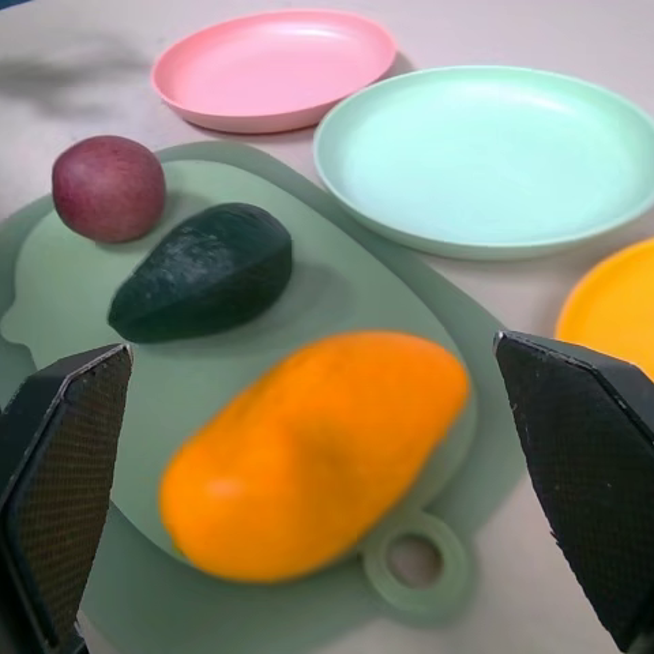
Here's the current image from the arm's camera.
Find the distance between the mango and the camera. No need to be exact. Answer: 0.16 metres
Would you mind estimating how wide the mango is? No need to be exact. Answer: 0.06 metres
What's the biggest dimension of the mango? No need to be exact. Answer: 0.11 metres
